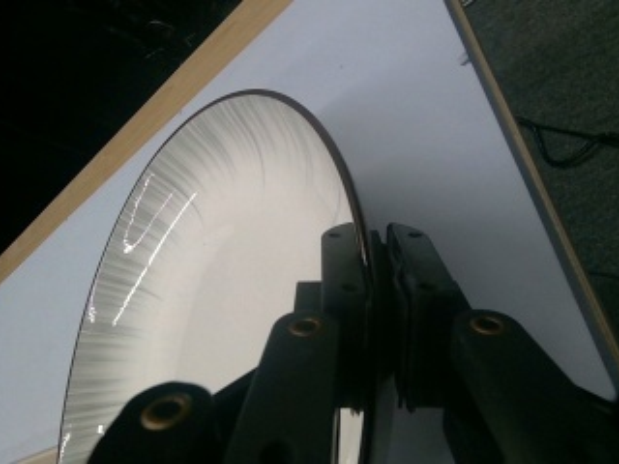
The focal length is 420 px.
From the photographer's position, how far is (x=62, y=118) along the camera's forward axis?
4.603 feet

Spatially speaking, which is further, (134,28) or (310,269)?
(134,28)

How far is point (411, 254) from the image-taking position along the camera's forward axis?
0.287 feet

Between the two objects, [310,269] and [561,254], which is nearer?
[561,254]

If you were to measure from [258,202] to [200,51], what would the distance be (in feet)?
0.854

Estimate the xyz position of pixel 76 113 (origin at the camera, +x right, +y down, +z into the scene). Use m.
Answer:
(-0.766, -0.393, 1.426)

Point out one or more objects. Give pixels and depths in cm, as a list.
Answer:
- plate (213, 290): 20.0 cm

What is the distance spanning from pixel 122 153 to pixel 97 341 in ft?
0.856

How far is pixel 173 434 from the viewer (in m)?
0.053

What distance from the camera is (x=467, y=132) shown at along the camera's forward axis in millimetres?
153

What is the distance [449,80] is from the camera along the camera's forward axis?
0.166m

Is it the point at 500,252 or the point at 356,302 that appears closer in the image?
the point at 356,302

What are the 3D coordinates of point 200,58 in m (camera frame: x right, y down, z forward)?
(-0.096, -0.153, 0.376)

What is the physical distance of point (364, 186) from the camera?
0.588 ft

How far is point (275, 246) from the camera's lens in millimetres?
177

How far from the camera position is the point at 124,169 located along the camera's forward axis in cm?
37.1

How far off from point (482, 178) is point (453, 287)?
0.267 ft

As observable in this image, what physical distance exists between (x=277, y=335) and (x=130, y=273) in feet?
0.562
